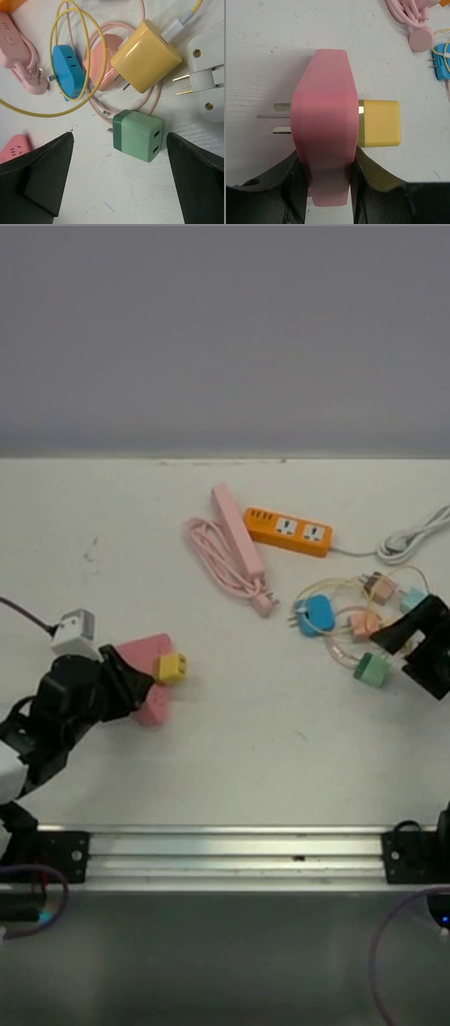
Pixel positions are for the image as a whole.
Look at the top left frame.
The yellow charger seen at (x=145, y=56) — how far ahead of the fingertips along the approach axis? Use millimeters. about 41 mm
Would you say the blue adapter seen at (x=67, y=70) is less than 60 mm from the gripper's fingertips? no
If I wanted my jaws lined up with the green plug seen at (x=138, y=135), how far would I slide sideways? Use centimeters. 1.7 cm to the right
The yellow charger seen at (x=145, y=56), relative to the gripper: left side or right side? right
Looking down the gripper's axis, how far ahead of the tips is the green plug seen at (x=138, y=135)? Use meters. about 0.011 m
